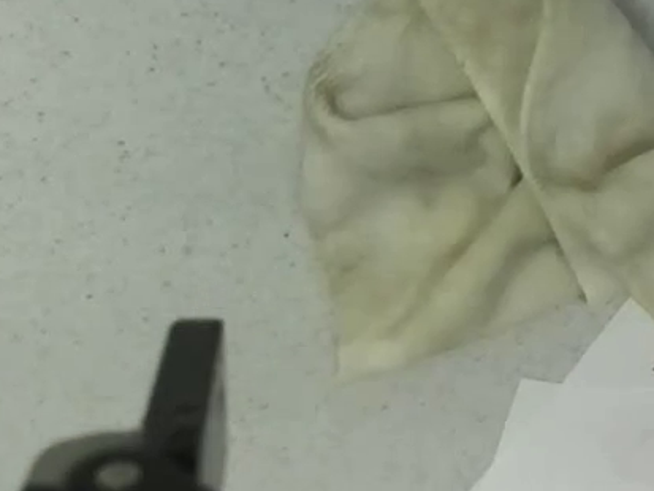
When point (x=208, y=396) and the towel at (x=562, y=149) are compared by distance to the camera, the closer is point (x=208, y=396).
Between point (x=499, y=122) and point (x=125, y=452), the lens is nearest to point (x=125, y=452).
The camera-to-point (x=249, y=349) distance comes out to 48 centimeters.
